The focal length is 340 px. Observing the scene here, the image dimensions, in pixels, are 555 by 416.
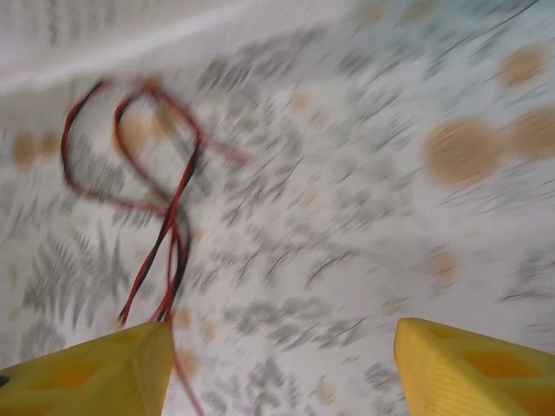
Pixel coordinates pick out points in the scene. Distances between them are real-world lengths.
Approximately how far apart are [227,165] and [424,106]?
0.462 ft

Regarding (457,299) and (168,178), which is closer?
(457,299)

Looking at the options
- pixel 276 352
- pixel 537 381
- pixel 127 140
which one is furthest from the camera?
pixel 127 140

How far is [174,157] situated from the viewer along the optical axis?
10.88 inches

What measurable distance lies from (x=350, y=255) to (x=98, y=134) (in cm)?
25.1

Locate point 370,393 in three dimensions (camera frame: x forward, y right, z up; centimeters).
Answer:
(21.7, 5.9, -12.1)

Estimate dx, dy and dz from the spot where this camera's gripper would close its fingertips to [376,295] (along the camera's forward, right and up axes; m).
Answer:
(0.122, 0.061, -0.020)

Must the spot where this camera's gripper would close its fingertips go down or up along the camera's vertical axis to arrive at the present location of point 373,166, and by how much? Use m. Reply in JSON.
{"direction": "up", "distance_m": 0.062}

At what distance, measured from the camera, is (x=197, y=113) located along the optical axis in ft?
0.876

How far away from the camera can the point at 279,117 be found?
240 mm

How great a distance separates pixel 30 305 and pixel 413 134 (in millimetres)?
400

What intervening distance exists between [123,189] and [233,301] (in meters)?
0.142

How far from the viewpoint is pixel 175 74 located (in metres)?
0.275

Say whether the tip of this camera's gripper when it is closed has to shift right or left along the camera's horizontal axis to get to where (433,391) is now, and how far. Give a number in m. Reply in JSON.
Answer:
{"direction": "right", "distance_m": 0.032}

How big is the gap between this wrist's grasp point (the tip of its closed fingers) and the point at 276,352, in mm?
165

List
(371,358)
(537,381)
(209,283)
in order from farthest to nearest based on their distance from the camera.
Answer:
(209,283) > (371,358) > (537,381)

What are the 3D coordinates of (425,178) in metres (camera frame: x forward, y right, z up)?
(0.204, 0.088, 0.018)

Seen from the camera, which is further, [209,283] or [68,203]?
[68,203]

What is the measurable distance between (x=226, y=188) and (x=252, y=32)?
0.374ft

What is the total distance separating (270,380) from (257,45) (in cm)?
24.4

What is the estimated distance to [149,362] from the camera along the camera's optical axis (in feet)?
0.258

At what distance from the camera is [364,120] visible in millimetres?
218

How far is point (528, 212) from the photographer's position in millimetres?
184

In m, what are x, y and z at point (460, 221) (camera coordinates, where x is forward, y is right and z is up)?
(0.197, 0.105, -0.008)

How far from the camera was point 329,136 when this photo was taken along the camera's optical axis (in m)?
0.226

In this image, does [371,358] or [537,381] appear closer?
[537,381]

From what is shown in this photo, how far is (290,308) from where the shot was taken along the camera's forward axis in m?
0.238
